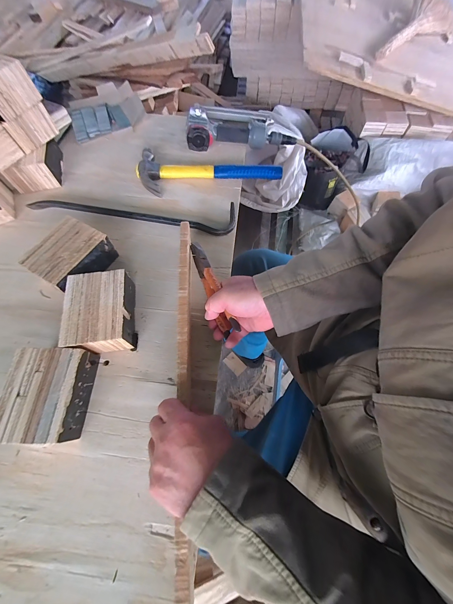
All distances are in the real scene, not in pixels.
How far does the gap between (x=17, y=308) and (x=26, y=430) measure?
241 mm

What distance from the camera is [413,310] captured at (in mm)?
188

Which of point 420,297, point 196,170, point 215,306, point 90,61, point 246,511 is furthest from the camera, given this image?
point 90,61

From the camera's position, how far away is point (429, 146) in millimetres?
982

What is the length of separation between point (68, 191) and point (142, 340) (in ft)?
1.331

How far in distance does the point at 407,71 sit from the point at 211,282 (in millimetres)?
1365

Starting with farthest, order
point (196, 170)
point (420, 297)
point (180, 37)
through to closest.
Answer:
point (180, 37), point (196, 170), point (420, 297)

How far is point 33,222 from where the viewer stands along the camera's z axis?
0.513m

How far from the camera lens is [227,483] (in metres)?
0.238

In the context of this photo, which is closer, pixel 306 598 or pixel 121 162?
pixel 306 598

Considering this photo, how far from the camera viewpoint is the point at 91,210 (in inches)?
20.04

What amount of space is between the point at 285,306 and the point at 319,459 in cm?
24.9

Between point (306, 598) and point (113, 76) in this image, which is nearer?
point (306, 598)

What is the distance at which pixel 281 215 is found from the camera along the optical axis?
3.887 feet

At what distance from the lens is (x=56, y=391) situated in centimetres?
32.4

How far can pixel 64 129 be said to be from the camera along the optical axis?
2.039 feet

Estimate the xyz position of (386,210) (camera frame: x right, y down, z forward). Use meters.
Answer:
(0.199, -0.114, 0.298)

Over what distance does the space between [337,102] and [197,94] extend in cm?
89.9

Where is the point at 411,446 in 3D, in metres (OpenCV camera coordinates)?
(0.121, 0.094, 0.157)

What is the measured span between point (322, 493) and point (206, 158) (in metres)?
0.700

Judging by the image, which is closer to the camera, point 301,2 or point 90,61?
point 90,61

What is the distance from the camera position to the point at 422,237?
190 mm

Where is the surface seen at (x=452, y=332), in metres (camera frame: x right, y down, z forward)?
(0.155, 0.021, 0.164)
